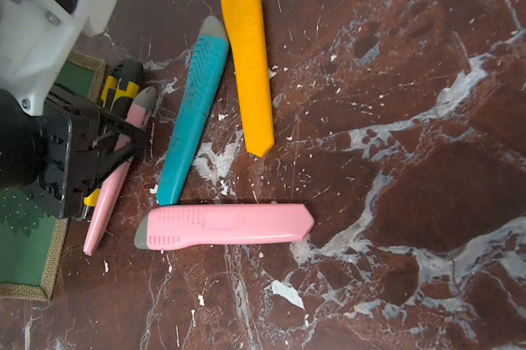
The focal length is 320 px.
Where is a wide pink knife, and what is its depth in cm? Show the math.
Location: (226, 225)
Edges: (222, 204), (225, 244)
Span in pixels = √((225 - 222)² + (244 - 204)²) = 40 px
Actual span ≈ 2.9 cm
Depth = focal length × actual span / span in pixels = 320 × 2.9 / 40 = 23.2 cm
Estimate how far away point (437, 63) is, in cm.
19.9
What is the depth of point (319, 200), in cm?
22.2
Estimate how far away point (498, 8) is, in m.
0.19
